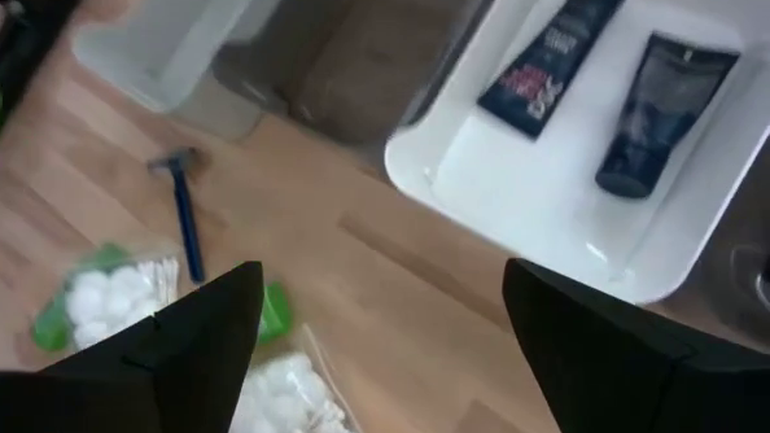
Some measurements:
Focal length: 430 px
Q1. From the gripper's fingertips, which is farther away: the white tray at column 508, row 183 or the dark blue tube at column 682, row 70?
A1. dark blue tube

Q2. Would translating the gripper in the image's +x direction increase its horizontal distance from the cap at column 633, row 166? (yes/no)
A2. no

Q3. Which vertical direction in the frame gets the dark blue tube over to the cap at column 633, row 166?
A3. down

